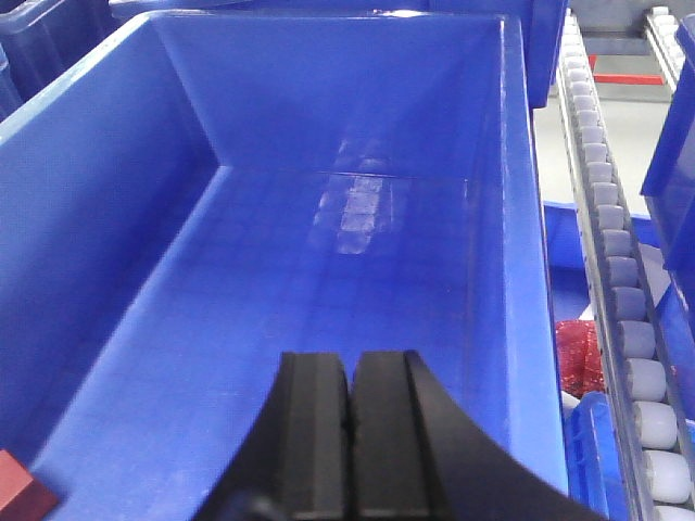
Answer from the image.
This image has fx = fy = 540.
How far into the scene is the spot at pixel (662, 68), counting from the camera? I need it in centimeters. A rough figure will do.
around 73cm
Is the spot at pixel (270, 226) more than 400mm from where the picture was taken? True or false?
true
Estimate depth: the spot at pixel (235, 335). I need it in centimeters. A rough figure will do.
around 43cm
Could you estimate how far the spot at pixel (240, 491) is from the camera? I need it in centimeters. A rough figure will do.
around 7cm
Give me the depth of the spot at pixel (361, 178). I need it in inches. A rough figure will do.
around 23in
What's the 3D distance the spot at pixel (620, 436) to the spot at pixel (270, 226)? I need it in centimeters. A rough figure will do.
around 36cm
